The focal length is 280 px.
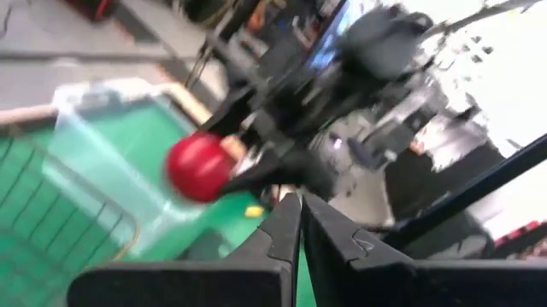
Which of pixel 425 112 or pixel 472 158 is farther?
pixel 425 112

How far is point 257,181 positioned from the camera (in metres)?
0.260

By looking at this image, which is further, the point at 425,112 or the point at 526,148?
the point at 425,112

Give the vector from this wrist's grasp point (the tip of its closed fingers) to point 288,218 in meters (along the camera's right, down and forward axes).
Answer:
(-0.006, -0.001, -0.028)

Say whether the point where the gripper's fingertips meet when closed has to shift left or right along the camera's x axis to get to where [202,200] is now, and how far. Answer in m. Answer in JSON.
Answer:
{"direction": "left", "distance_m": 0.079}

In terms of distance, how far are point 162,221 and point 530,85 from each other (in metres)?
4.249

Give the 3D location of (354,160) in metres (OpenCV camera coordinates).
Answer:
(1.169, 0.066, 4.131)

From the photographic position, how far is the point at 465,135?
380.3 cm

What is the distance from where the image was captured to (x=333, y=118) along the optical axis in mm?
288

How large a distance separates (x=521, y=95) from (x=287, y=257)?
170.96 inches

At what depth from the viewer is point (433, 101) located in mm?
4132

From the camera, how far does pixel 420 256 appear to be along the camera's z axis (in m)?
2.004

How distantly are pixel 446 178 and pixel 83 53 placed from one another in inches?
170.70

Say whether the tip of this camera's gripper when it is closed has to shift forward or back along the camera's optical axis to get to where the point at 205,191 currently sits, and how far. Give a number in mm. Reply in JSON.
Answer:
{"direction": "forward", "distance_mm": 147}

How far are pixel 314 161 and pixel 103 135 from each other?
19.89 inches

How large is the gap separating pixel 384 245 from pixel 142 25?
374.9 cm

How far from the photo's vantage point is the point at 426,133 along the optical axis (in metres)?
4.191

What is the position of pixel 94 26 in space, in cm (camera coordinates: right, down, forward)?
(-163.8, -118.0, 247.2)

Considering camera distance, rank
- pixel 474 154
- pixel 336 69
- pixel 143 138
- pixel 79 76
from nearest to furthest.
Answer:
pixel 336 69
pixel 143 138
pixel 79 76
pixel 474 154

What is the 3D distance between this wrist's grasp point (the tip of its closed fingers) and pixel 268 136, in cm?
18.1

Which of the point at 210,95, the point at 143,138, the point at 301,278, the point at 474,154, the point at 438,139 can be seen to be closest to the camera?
the point at 143,138

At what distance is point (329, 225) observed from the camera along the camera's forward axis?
0.077 metres

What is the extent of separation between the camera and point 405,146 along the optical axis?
4171 millimetres

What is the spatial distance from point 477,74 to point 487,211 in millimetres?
1795

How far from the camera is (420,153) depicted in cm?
425.1

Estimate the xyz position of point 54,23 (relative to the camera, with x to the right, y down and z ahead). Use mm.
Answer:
(-1711, -1029, 2115)

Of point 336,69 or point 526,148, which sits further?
point 526,148
